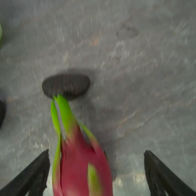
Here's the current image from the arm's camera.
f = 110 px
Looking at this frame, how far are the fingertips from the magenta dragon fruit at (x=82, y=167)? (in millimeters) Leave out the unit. 59
